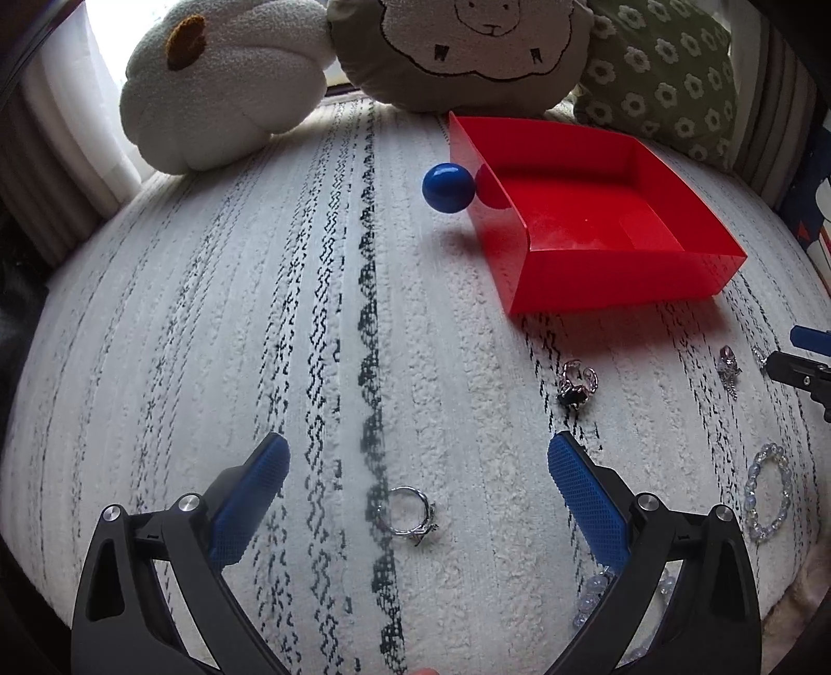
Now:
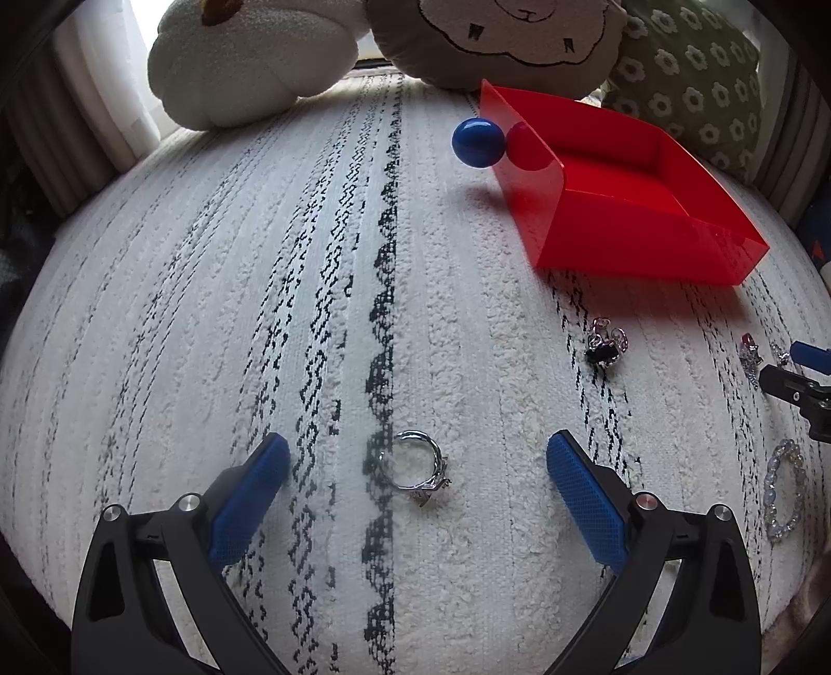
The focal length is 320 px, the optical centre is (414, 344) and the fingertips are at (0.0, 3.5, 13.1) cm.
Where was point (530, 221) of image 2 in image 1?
[503, 263]
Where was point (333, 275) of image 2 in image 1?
[321, 340]
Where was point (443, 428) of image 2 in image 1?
[430, 478]
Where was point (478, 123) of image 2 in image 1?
[446, 169]
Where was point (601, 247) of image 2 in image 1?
[571, 291]
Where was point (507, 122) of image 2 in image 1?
[474, 163]
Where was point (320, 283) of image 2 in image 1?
[310, 349]
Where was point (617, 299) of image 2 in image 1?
[589, 337]
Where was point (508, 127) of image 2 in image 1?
[476, 168]
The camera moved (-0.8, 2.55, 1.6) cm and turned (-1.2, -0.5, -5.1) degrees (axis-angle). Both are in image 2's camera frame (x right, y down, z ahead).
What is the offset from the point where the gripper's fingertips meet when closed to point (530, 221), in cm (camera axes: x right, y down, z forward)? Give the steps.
In image 1: (503, 263)
Lens distortion: too large to triangulate
Depth ≈ 15.3 cm
Right of the camera ≈ 6.1 cm
Down from the camera ≈ -6.5 cm
Offset = (right, down, depth) - fingertips = (6.1, -6.5, 15.3) - (0.0, 3.5, 13.1) = (6.1, -10.0, 2.2) cm
Between the fingers? no
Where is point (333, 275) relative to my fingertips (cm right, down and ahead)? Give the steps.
In image 1: (321, 340)
Lens distortion: small
With the camera's turn undone = (321, 340) rotated by (1.2, 0.5, 5.1) degrees = (325, 325)
Shift in y = 325 - 275 = 50 px
Pixels from centre = 325 - 344 = -19 px
Depth = (focal length · move down - pixels from centre · move ahead) / shift = (320 · 2.55 - (-19) · 1.6) / 50 = (816 - (-30.4)) / 50 = 846.4 / 50 = 16.9 cm
Right of the camera ≈ -4.5 cm
Down from the camera ≈ -3.8 cm
Offset = (right, down, depth) - fingertips = (-4.5, -3.8, 16.9) - (0.0, 3.5, 13.1) = (-4.5, -7.3, 3.8) cm
Between the fingers? no
